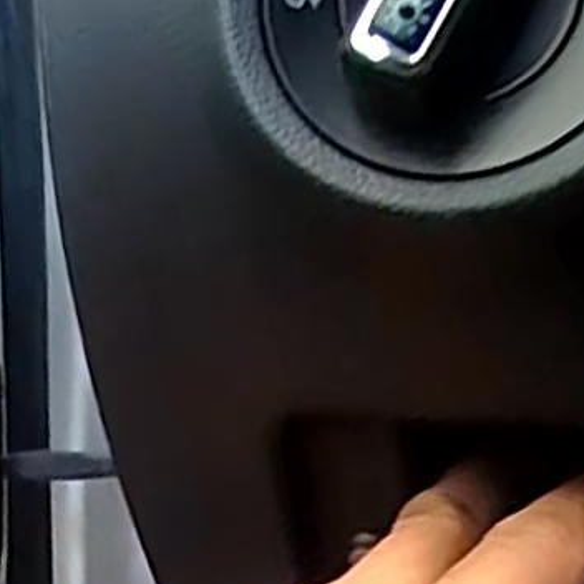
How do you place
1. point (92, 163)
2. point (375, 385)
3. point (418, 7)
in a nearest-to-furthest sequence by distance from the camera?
1. point (418, 7)
2. point (375, 385)
3. point (92, 163)

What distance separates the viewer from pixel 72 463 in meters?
0.443

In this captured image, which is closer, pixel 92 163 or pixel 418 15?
pixel 418 15

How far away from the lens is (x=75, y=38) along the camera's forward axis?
21.4 centimetres

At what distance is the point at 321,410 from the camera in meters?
0.213

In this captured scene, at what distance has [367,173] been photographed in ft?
0.613

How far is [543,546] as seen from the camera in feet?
0.634

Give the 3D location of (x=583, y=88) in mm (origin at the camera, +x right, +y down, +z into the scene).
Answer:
(43, -30, 178)

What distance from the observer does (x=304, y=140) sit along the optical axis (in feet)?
0.615

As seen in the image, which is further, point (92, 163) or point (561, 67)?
point (92, 163)

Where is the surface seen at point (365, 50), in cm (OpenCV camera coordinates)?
(1.1, -3.6, 17.8)

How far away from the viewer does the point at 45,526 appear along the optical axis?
455 millimetres

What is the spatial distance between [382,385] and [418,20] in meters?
0.064

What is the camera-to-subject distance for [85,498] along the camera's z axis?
1.471 ft

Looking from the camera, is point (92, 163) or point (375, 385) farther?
point (92, 163)

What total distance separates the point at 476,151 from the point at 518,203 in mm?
11

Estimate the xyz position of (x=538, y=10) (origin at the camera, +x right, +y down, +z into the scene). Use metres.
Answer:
(0.038, -0.044, 0.185)

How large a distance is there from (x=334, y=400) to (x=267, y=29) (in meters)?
0.066

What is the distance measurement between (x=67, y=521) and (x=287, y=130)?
301 millimetres

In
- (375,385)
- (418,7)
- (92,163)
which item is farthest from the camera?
(92,163)

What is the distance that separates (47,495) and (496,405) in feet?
0.919

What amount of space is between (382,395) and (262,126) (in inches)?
2.01

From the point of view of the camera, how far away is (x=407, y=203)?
18.5cm
